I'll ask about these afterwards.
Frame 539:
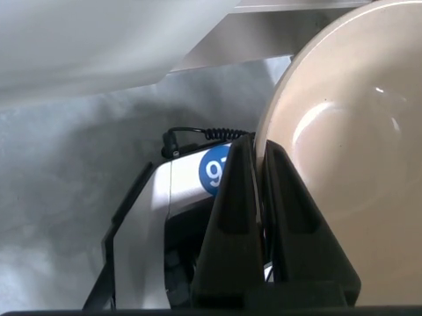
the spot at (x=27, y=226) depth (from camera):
63.7 centimeters
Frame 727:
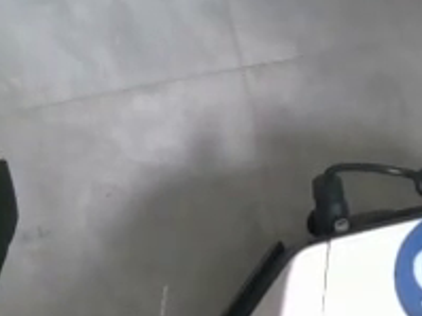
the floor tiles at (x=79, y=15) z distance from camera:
77.0 centimeters
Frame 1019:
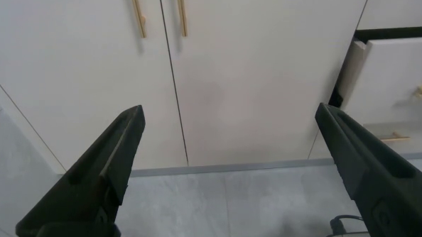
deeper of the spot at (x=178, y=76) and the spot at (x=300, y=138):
The spot at (x=300, y=138)
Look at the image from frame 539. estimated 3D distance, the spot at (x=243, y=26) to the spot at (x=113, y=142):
40.9 centimeters
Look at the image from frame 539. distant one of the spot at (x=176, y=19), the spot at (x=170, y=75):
The spot at (x=170, y=75)
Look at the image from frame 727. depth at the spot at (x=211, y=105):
77.2 centimeters
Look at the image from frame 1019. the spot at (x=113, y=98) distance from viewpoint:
69.8 centimeters
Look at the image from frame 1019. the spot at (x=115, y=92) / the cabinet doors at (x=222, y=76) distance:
31.4 centimeters
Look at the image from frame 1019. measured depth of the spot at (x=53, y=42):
56.2 centimeters
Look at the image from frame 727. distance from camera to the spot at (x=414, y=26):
81.3 centimeters
